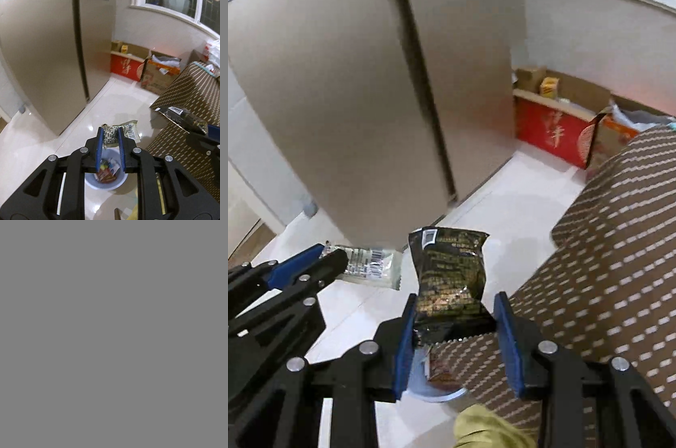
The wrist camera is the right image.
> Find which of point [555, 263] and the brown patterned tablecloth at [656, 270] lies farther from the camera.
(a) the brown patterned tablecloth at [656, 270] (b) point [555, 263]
(b)
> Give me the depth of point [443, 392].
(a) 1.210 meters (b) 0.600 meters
(b)
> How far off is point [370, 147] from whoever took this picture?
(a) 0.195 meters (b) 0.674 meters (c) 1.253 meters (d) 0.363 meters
(b)
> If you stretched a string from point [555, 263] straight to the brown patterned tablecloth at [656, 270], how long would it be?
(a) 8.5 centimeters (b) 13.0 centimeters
(a)
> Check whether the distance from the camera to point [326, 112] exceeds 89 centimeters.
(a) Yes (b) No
(b)
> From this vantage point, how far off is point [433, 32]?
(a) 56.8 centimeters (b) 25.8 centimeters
(a)
